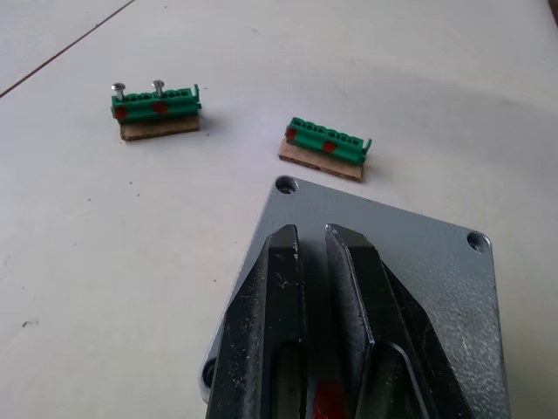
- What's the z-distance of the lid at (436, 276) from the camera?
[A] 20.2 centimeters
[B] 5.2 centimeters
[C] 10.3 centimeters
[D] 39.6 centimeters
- C
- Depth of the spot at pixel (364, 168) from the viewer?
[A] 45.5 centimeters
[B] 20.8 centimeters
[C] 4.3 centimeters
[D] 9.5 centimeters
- B
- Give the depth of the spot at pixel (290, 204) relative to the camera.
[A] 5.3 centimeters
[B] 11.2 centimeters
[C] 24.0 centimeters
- B
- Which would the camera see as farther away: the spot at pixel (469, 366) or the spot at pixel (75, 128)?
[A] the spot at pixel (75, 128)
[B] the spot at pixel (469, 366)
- A
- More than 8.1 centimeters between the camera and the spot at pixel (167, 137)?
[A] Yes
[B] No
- A
